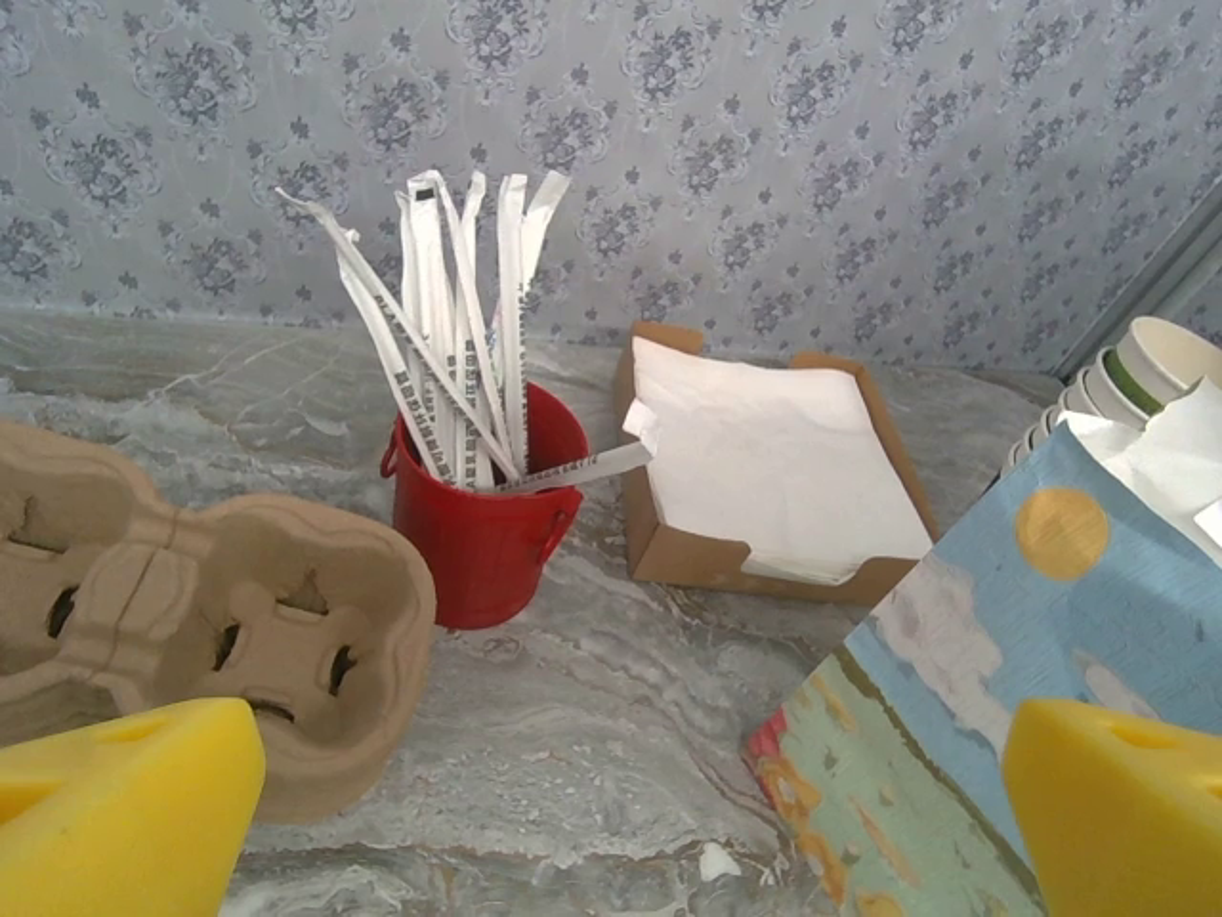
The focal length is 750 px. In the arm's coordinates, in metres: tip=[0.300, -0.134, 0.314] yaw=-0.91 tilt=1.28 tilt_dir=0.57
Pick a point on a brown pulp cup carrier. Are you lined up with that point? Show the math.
Brown pulp cup carrier: at (287, 602)
Going straight down, the gripper lands: below the image
Error right in the image ≈ -0.096 m
Error up in the image ≈ 0.153 m
Image right, in the arm's axes = (cos(yaw), sin(yaw)) = (cos(-0.91), sin(-0.91)) = (0.614, -0.790)
Image up, in the arm's axes = (-sin(yaw), cos(yaw)) = (0.790, 0.614)
Move = error right × image right + error up × image up = -0.096 × (0.614, -0.790) + 0.153 × (0.790, 0.614) = (0.062, 0.170) m
Goal = tip + move = (0.300, -0.134) + (0.062, 0.170) = (0.362, 0.036) m
Length of the move = √(0.062² + 0.170²) = 0.181 m
Lined up (within 0.02 m)? 0.181 ≥ 0.02, so no
